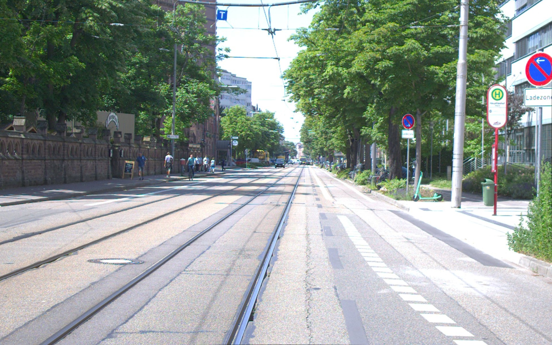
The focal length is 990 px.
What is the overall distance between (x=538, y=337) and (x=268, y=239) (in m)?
10.0

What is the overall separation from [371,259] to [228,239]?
12.3 feet

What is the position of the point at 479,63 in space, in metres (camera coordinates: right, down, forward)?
(7.95, -4.07, 38.09)

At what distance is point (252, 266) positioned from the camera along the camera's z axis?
1400cm

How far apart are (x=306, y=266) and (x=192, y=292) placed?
3403 millimetres

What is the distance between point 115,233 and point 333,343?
11514 millimetres

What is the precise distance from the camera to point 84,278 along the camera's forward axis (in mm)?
12225

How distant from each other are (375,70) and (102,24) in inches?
725

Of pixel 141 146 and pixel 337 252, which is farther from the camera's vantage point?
pixel 141 146

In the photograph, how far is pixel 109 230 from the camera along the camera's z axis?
2019 centimetres

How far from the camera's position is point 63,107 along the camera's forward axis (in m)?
56.3

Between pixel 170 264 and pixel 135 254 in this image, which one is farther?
pixel 135 254

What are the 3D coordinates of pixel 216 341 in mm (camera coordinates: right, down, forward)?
(-486, 1435, 8221)

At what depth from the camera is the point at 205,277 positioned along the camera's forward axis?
1266 centimetres

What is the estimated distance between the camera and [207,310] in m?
9.87

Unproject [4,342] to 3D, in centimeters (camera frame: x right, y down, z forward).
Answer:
(-220, 140, 803)

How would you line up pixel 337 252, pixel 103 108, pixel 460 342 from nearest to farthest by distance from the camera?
pixel 460 342 < pixel 337 252 < pixel 103 108

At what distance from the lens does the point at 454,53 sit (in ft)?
132

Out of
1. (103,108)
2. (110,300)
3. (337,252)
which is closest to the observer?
(110,300)

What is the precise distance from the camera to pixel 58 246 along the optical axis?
16314 millimetres

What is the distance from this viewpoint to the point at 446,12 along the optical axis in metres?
40.0

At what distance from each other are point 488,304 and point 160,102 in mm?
66844

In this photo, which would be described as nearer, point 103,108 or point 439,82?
point 439,82
